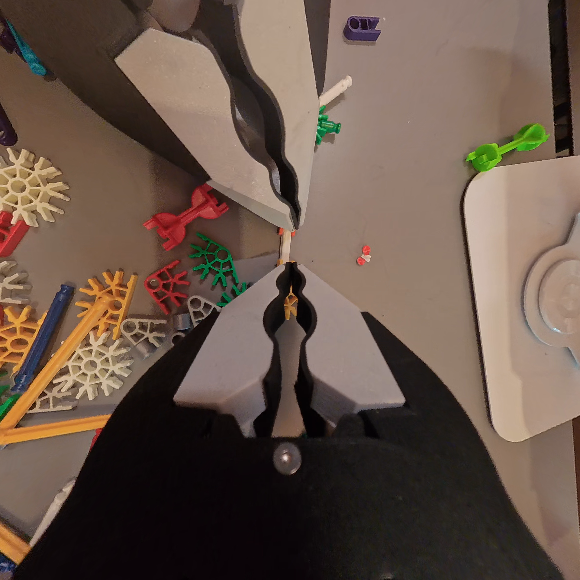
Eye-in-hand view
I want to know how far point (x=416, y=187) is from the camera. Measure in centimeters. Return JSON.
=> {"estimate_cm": 17.9}
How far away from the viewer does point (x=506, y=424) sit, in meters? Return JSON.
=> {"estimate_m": 0.203}
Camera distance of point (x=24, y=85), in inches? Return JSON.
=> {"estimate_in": 5.0}
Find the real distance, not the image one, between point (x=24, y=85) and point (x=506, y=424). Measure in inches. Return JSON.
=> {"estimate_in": 15.5}
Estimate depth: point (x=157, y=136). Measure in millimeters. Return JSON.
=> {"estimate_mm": 81}
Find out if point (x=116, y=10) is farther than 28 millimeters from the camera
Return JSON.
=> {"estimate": true}
